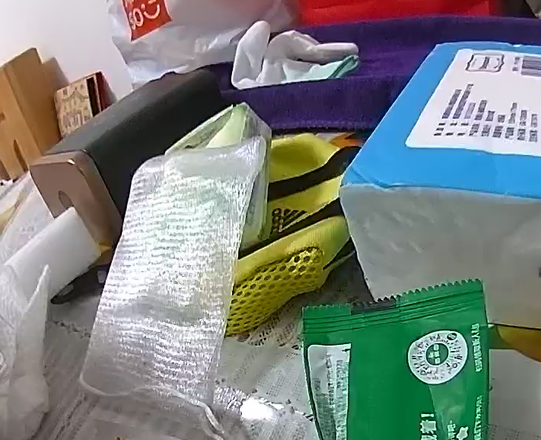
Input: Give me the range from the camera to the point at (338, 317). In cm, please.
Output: 13.5 cm
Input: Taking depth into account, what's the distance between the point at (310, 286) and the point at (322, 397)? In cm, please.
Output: 5.4 cm
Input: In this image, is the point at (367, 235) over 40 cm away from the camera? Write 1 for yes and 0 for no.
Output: 0
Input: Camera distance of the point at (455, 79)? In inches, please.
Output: 7.3 in
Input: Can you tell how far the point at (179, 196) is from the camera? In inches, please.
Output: 7.4 in
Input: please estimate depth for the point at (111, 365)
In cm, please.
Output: 18.2 cm
